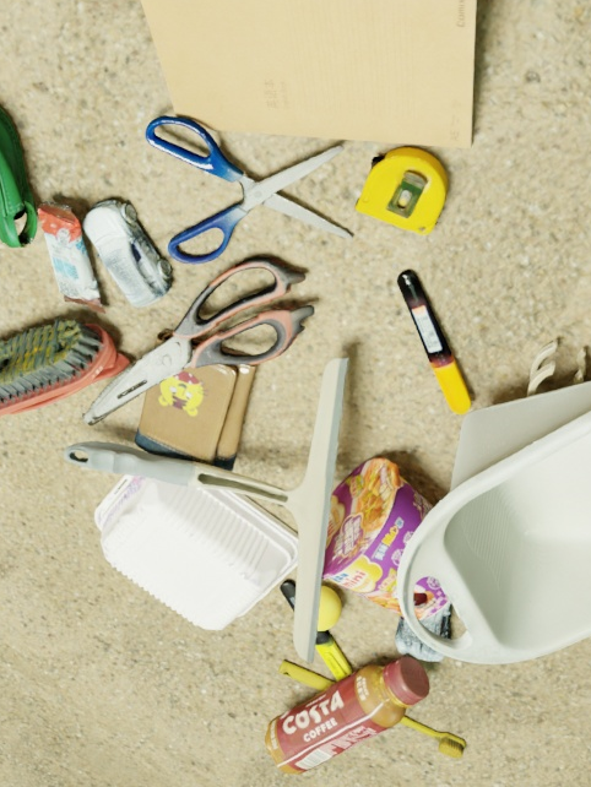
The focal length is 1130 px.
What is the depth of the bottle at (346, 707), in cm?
103.9
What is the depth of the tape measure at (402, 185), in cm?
78.7
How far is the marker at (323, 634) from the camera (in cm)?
104.9
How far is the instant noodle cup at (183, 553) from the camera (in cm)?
101.4
